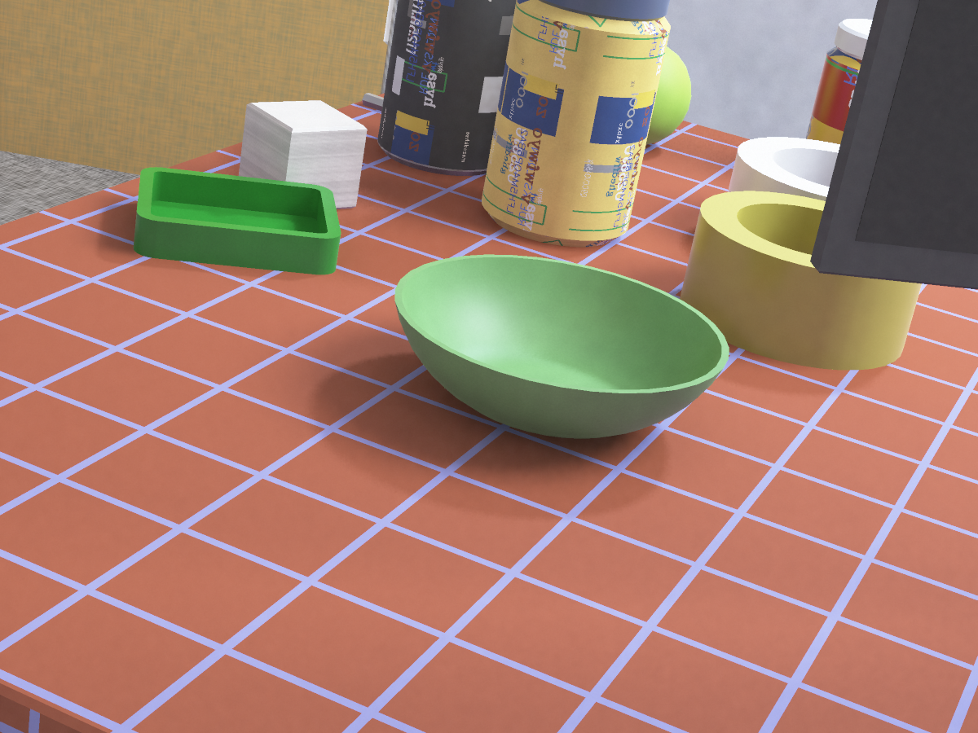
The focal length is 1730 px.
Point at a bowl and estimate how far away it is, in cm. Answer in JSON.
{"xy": [557, 344], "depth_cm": 75.4}
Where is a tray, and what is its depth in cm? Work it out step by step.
Location: (236, 208)
Edge pixels: (137, 210), (340, 231)
Apparent size = √((340 − 137)² + (231 − 210)²) = 204 px
True size ≈ 9.4 cm
Depth = focal length × true size / apparent size = 1730 × 9.4 / 204 = 79.7 cm
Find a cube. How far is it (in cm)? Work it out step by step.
Location: (304, 147)
Edge pixels: (242, 142), (362, 159)
Apparent size = √((362 − 242)² + (159 − 142)²) = 121 px
True size ≈ 6.3 cm
Depth = focal length × true size / apparent size = 1730 × 6.3 / 121 = 90.1 cm
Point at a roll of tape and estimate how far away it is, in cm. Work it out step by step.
Location: (786, 287)
Edge pixels: (689, 255), (914, 306)
Apparent size = √((914 − 689)² + (306 − 255)²) = 231 px
True size ≈ 10.9 cm
Depth = focal length × true size / apparent size = 1730 × 10.9 / 231 = 81.6 cm
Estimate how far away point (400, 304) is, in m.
0.687
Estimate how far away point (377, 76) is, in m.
3.497
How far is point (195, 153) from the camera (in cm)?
357.9
